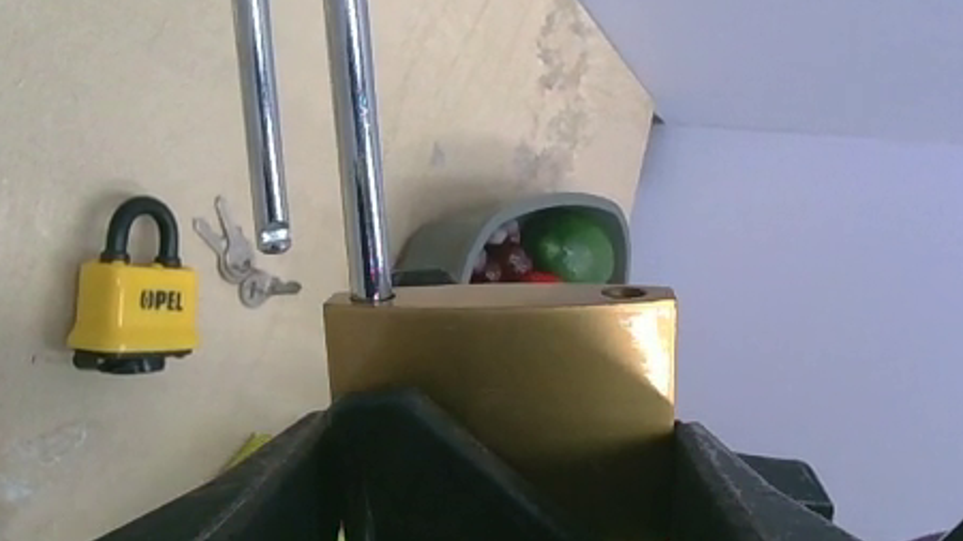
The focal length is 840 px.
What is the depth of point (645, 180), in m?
0.905
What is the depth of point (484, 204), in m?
0.589
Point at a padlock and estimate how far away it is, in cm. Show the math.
Pixel: (135, 308)
Edges: (133, 197), (133, 373)
Apparent size = 373 − 197 = 176 px
Actual size ≈ 7.0 cm
Depth = focal length × actual size ÷ apparent size = 840 × 7.0 ÷ 176 = 33.4 cm
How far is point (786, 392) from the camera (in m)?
0.797
